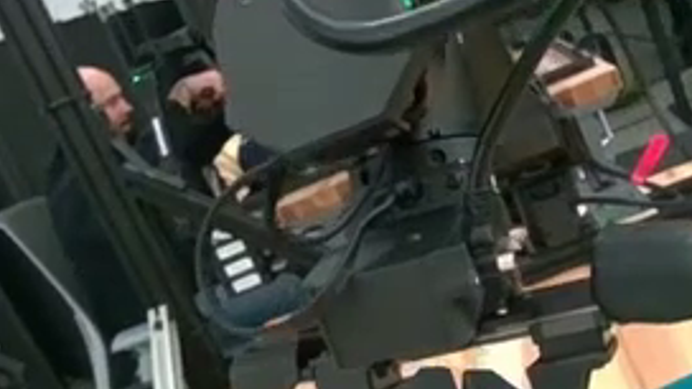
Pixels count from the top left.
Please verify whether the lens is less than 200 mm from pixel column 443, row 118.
no
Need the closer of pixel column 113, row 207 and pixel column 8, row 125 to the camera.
pixel column 113, row 207
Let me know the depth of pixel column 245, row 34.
252 mm
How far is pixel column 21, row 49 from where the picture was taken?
746 mm
